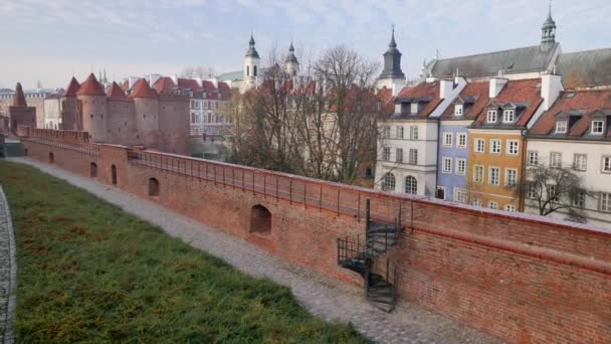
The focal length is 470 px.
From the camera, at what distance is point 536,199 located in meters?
20.8

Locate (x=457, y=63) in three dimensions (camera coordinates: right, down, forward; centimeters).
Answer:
(1698, -1205, 5291)

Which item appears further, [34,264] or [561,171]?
[561,171]

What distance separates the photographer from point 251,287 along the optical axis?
30.0ft

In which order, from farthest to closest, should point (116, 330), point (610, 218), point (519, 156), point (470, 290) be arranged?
point (519, 156) > point (610, 218) > point (470, 290) > point (116, 330)

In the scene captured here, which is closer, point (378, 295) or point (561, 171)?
point (378, 295)

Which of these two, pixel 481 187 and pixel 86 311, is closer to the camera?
pixel 86 311

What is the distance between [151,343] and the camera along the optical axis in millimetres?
6023

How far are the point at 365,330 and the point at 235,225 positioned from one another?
6913mm

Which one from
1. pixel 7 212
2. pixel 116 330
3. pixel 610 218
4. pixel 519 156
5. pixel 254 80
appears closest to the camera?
pixel 116 330

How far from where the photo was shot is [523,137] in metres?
23.3

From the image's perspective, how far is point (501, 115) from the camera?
24.6m

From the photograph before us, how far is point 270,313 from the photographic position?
785 cm

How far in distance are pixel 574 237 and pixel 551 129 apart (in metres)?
17.2

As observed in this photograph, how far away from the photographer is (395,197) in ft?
31.5

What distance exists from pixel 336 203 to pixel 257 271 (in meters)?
2.74

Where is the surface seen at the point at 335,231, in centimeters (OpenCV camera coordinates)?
(68, 136, 1082)

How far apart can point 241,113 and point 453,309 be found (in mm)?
27127

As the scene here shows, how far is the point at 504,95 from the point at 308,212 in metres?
18.2

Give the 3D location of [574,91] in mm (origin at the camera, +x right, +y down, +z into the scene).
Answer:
(13129, -3951, 23172)

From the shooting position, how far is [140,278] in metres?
8.43

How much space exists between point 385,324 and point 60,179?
2102cm

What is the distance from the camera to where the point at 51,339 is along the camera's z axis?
18.8 feet
